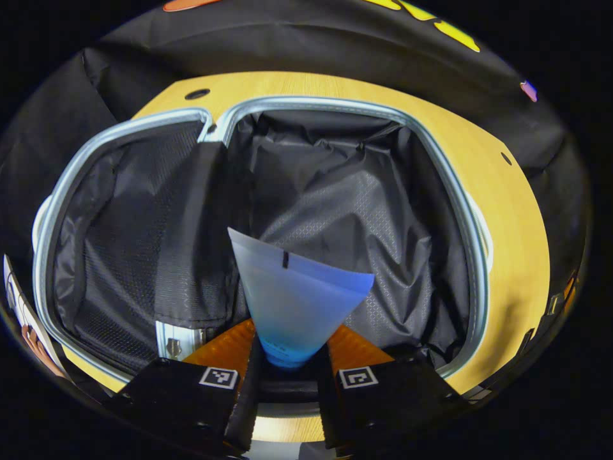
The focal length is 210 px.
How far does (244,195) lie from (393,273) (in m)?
0.166

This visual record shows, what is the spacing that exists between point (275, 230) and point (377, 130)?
0.616ft

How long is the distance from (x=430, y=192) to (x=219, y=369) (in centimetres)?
23.6

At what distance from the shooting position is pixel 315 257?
7.24 inches

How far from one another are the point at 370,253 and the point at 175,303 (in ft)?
0.554

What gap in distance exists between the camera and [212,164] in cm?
14.1

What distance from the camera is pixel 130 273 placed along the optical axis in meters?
0.118

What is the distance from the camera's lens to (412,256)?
186 mm

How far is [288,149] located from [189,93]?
34.4 centimetres

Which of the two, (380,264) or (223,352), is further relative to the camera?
(380,264)

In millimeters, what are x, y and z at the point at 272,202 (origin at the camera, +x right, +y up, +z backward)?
(-34, 32, -199)

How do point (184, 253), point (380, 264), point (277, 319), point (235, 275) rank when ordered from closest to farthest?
1. point (277, 319)
2. point (184, 253)
3. point (235, 275)
4. point (380, 264)

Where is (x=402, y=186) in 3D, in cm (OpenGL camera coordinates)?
(11.6, 5.9, -22.1)

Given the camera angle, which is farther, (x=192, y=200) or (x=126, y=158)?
(x=126, y=158)

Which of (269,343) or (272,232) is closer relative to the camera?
(269,343)

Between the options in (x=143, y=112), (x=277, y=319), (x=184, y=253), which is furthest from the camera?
(x=143, y=112)

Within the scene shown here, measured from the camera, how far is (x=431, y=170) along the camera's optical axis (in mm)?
181

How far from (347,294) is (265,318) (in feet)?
0.132

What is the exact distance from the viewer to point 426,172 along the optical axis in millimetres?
188

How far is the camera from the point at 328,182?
21.4cm

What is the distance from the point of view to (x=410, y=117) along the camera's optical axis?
0.189 metres

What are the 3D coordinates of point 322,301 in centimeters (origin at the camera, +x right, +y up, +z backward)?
(0.6, -3.0, -7.2)

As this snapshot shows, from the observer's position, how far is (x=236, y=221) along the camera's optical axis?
6.48 inches
